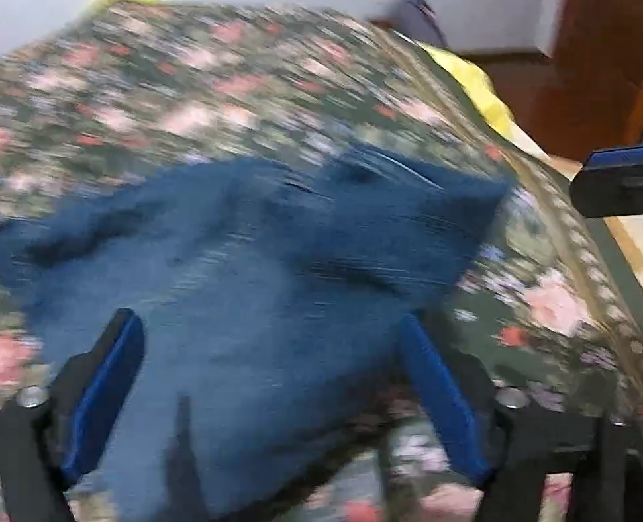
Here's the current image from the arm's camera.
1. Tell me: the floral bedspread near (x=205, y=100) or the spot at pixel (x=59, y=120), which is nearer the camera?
The floral bedspread near (x=205, y=100)
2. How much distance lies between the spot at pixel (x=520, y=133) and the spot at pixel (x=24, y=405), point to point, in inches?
25.2 inches
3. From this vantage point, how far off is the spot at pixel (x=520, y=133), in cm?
54.2 centimetres
